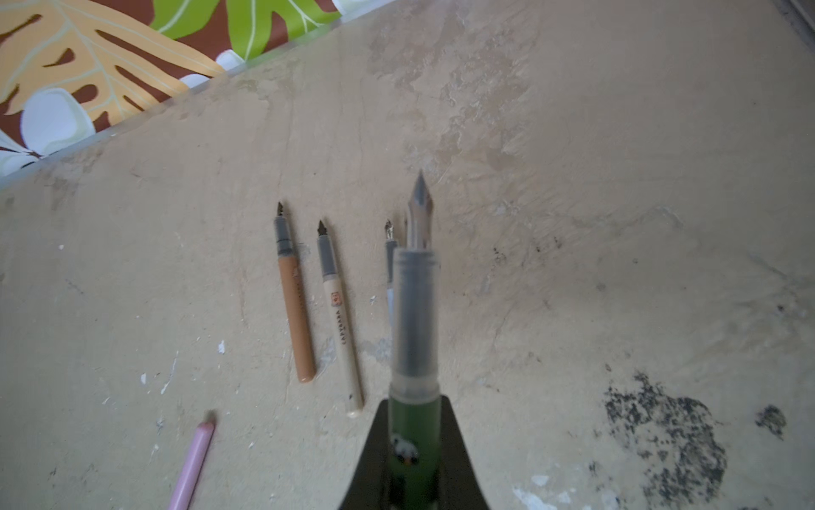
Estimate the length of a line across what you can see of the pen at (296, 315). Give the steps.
Physical size ≈ 12.2 cm
Endpoints: (279, 202), (307, 381)
Apparent size = √((307 − 279)² + (381 − 202)²) = 181 px
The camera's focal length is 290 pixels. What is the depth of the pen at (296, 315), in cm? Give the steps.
Distance from the camera = focal length × physical size ÷ apparent size = 290 × 12.2 ÷ 181 = 19.5 cm
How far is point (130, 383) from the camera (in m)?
0.221
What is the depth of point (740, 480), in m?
0.135
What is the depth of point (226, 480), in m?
0.188
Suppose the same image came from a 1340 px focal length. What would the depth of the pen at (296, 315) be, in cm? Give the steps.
Distance from the camera = focal length × physical size ÷ apparent size = 1340 × 12.2 ÷ 181 = 90.3 cm
